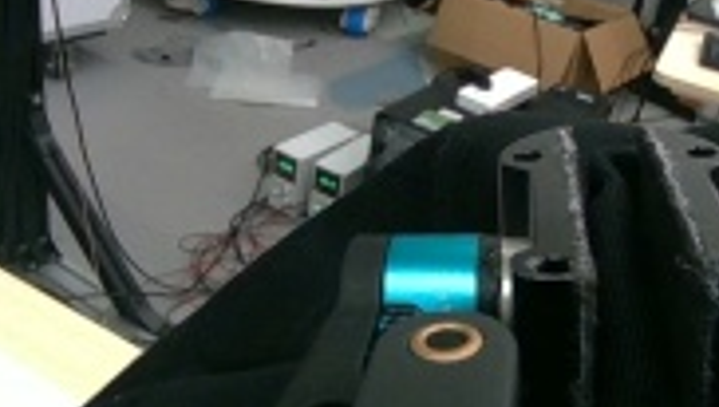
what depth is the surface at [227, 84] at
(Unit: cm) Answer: 249.8cm
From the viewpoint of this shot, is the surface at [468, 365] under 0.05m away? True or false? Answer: False
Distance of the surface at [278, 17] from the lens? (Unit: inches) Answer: 119.6in
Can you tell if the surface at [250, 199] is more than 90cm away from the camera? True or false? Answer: True
